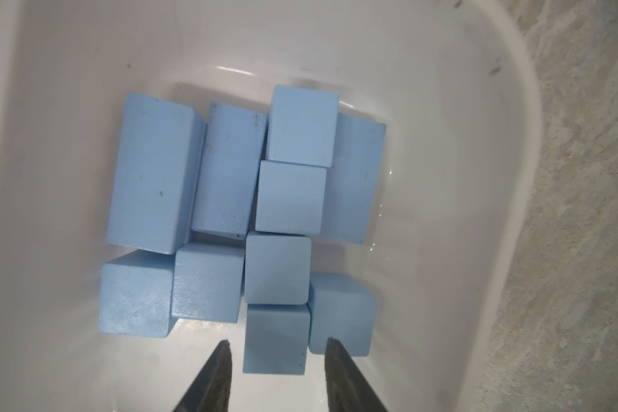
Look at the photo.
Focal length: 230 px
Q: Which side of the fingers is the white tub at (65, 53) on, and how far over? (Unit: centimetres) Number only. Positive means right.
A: -7.0
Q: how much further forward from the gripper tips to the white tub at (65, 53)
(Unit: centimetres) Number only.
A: 2.7
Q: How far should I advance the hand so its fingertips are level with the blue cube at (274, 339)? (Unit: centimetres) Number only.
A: 1.1
